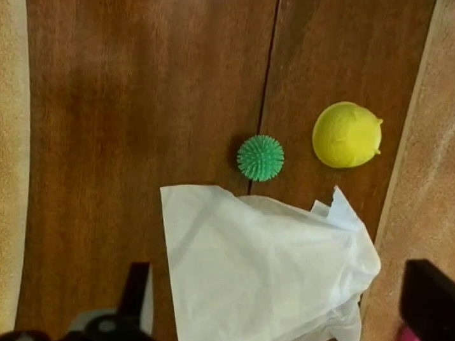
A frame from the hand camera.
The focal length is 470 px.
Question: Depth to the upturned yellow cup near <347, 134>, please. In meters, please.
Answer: 0.396 meters

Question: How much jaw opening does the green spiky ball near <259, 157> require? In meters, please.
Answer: 0.040 meters

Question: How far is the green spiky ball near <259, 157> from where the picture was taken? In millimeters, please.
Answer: 387 millimeters

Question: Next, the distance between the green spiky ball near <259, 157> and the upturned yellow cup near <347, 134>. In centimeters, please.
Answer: 7.8 centimeters

